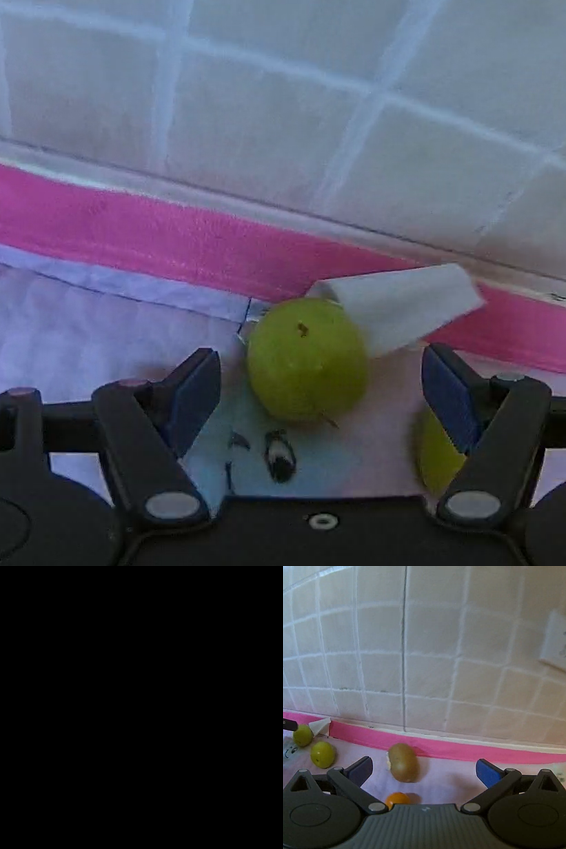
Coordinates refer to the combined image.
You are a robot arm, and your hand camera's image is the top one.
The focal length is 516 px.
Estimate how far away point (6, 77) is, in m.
0.172
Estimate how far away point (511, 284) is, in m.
0.255
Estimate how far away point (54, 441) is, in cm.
8.5
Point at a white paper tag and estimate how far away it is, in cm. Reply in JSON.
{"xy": [409, 305], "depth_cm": 21.2}
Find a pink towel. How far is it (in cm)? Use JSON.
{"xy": [112, 225], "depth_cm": 19.5}
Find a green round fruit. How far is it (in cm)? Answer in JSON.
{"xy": [307, 360], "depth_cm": 17.7}
